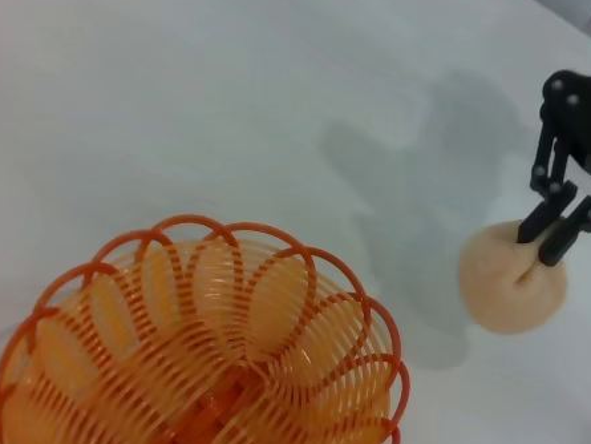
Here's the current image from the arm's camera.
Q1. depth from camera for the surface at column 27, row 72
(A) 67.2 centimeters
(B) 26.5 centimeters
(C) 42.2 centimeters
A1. C

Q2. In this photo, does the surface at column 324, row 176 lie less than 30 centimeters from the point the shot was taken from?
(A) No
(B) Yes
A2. A

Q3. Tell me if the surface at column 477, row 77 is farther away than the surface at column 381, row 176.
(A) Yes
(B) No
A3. A

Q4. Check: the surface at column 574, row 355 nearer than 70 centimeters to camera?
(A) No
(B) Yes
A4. B

